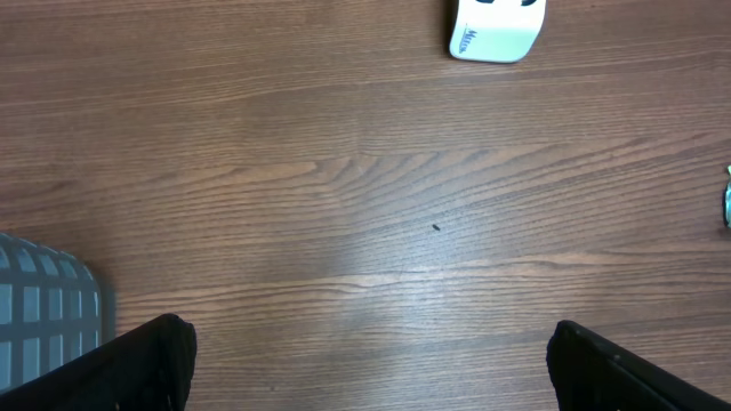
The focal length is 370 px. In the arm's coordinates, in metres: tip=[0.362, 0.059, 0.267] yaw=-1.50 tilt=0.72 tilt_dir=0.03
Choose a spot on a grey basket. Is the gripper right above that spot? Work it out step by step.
Grey basket: pixel (51, 331)
Spot straight below the gripper: (357, 314)
Error right in the picture: about -0.207 m
Error up in the picture: about -0.010 m
Picture right, in the arm's axes = (cos(yaw), sin(yaw)) = (cos(-1.50), sin(-1.50)) = (0.071, -0.997)
Picture up, in the arm's axes = (-sin(yaw), cos(yaw)) = (0.997, 0.071)
Move = error right * picture right + error up * picture up = -0.207 * (0.071, -0.997) + (-0.010) * (0.997, 0.071) = (-0.025, 0.206) m
Target = tip + move = (0.362, 0.059) + (-0.025, 0.206) = (0.337, 0.265) m
Length of the move = sqrt((-0.025)^2 + 0.206^2) = 0.208 m
Lined up (within 0.02 m)? 0.208 >= 0.02, so no
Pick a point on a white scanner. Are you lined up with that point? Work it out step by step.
White scanner: pixel (498, 24)
Spot straight below the gripper: (357, 314)
Error right in the picture: about 0.143 m
Error up in the picture: about 0.290 m
Picture right, in the arm's axes = (cos(yaw), sin(yaw)) = (cos(-1.50), sin(-1.50)) = (0.071, -0.997)
Picture up, in the arm's axes = (-sin(yaw), cos(yaw)) = (0.997, 0.071)
Move = error right * picture right + error up * picture up = 0.143 * (0.071, -0.997) + 0.290 * (0.997, 0.071) = (0.299, -0.122) m
Target = tip + move = (0.362, 0.059) + (0.299, -0.122) = (0.661, -0.063) m
Length of the move = sqrt(0.299^2 + (-0.122)^2) = 0.323 m
Lined up (within 0.02 m)? 0.323 >= 0.02, so no
